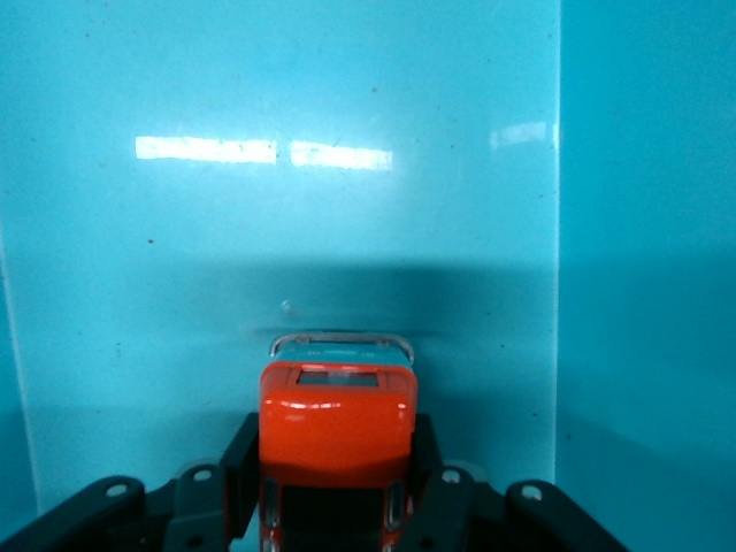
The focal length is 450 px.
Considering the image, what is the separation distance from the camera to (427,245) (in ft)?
0.597

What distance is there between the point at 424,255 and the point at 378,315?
0.031 m

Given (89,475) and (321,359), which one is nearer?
(321,359)

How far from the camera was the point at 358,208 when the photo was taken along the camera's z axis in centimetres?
17.8

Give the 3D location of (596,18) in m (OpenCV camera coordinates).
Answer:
(0.078, -0.090, 0.153)

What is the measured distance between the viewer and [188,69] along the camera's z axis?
0.551 ft

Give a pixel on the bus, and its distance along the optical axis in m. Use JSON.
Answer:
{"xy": [338, 422], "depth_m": 0.123}

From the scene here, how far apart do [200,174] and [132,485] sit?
112 millimetres

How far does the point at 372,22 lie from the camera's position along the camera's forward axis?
0.170 meters

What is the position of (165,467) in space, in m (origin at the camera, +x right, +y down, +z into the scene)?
(-0.087, 0.080, 0.187)

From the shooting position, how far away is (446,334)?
7.35 inches

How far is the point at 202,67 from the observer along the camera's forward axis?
0.552 feet

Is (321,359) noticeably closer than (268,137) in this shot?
Yes

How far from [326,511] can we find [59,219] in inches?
5.83

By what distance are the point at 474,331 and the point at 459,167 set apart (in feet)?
0.223

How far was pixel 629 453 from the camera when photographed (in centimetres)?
14.8

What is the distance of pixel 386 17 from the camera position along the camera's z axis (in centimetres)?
17.0
